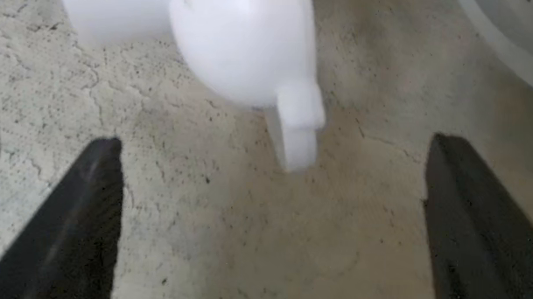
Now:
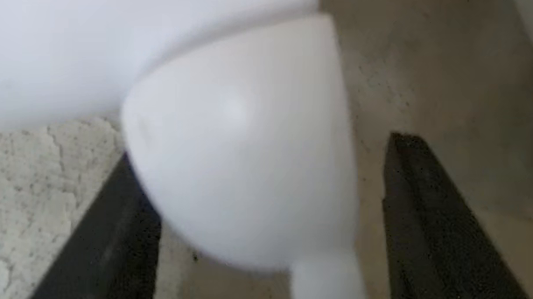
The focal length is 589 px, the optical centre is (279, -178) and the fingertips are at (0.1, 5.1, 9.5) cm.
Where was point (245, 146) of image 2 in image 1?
[246, 4]
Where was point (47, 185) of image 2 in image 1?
[90, 135]
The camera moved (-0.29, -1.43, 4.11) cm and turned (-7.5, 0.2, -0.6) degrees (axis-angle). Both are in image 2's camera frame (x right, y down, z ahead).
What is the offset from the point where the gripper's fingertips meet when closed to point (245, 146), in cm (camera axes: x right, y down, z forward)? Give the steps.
In image 1: (246, 4)
Lens distortion: small
Corrected for the turn = (246, 4) rotated by (7.5, -0.2, 0.6) degrees = (244, -78)
Shift in y = -78 − 146 = -224 px
Pixels from centre = -78 − (-178) = 100 px
Depth = (focal length × move down − pixels from centre × move ahead) ÷ shift = (589 × (-1.43) − 100 × 4.11) ÷ (-224) = (-842.27 − 411) ÷ (-224) = -1253.27 ÷ (-224) = 5.6 cm
Right of the camera ≈ -0.3 cm
Down from the camera ≈ 2.9 cm
From the fingertips = (right, down, depth) − fingertips = (-0.3, 2.9, 5.6) − (0.1, 5.1, 9.5) = (-0.4, -2.2, -3.9) cm
Is that point where the fingertips would close? no
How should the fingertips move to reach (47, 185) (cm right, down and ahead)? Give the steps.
In image 1: (90, 135)
Lens distortion: small
Corrected for the turn = (90, 135) rotated by (7.5, -0.2, 0.6) degrees = (96, 40)
Shift in y = 40 − 185 = -145 px
Pixels from centre = 40 − (-178) = 218 px
Depth = (focal length × move down − pixels from centre × move ahead) ÷ shift = (589 × (-1.43) − 218 × 4.11) ÷ (-145) = (-842.27 − 895.98) ÷ (-145) = -1738.25 ÷ (-145) = 12.0 cm
Right of the camera ≈ -4.7 cm
Down from the camera ≈ 6.9 cm
From the fingertips = (right, down, depth) − fingertips = (-4.7, 6.9, 12.0) − (0.1, 5.1, 9.5) = (-4.8, 1.8, 2.5) cm
Is that point where the fingertips would close? no
